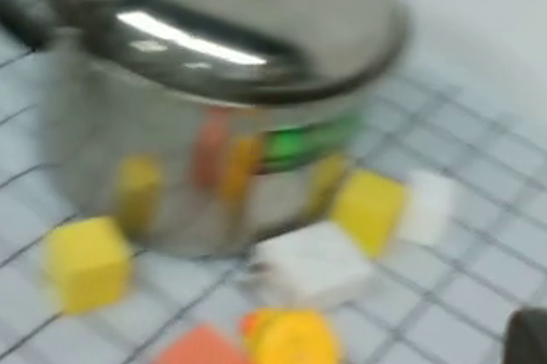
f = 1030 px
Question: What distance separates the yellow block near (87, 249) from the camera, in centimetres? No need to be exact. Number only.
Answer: 56

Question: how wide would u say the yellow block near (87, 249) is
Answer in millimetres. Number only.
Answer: 45

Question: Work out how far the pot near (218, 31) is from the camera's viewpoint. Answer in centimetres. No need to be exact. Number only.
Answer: 53

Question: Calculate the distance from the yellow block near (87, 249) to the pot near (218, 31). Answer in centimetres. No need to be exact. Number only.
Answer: 14

